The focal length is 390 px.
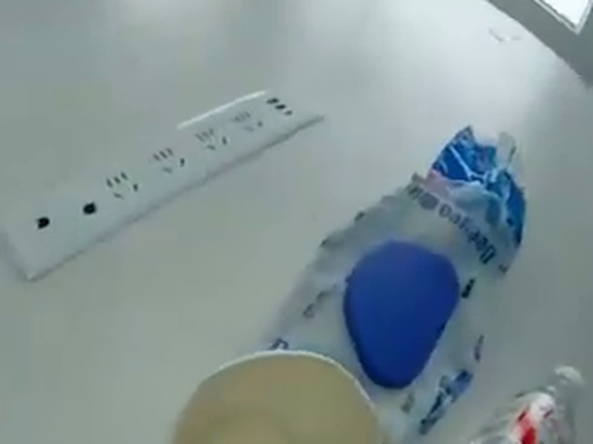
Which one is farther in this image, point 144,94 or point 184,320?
point 144,94

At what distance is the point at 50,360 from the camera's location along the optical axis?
190 mm

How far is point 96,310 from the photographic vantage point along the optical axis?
0.215 metres

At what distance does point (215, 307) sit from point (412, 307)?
127 mm

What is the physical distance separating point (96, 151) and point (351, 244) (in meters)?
0.214

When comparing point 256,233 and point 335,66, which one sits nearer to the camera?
point 256,233

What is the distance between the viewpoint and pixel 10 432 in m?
0.158

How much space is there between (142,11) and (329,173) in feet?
1.191

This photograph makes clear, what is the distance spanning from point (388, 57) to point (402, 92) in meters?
0.083

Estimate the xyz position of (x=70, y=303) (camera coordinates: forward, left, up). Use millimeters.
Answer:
(213, 142, -50)

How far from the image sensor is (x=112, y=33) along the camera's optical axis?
1.336 feet

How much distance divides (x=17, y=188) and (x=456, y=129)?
44.3cm

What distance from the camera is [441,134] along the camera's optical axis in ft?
1.306

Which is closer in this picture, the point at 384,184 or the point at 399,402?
the point at 399,402

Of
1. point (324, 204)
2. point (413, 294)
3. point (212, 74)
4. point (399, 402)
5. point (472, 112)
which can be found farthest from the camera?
point (472, 112)

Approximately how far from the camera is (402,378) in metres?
0.217

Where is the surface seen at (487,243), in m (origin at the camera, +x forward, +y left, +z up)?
(0.292, -0.158, -0.011)

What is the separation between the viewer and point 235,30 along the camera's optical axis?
1.466 feet

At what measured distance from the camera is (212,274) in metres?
0.245

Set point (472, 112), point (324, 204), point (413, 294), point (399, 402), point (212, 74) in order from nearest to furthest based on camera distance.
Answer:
point (399, 402), point (413, 294), point (324, 204), point (212, 74), point (472, 112)

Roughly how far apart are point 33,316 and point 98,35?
0.368 meters

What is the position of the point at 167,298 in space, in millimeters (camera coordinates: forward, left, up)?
(230, 80, -47)

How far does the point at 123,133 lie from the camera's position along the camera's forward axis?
0.999 feet
